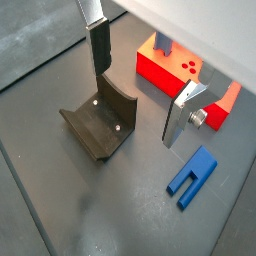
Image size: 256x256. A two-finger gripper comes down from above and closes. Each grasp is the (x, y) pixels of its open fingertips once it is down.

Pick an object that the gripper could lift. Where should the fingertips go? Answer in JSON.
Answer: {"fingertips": [[179, 161], [205, 194]]}

